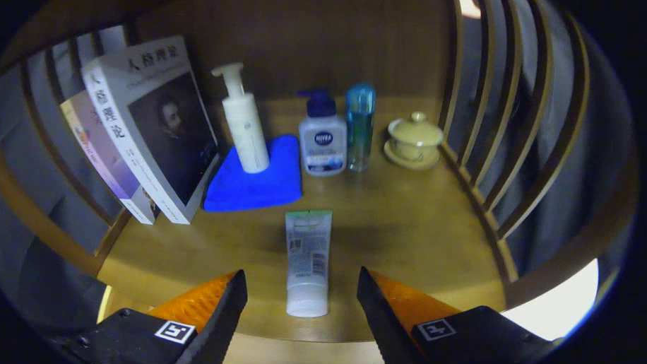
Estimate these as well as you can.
Query: Which is closer to where the photo was taken from, the white squeeze tube at column 307, row 261 or the lidded yellow cup at column 414, row 141? Tell me briefly.
Result: Should be the white squeeze tube.
Query: What's the distance to the spot at column 441, row 326 from the camera position in cm? Tell me briefly.
Result: It's 6.3 centimeters away.
Query: At what distance from the camera does the white pump bottle at column 244, row 121 appear in cm? Tell me briefly.
Result: It's about 27.4 centimeters away.
Query: distance from camera to the folded blue cloth at column 260, row 178 in cm? Tell me briefly.
Result: About 31.0 centimeters from the camera.
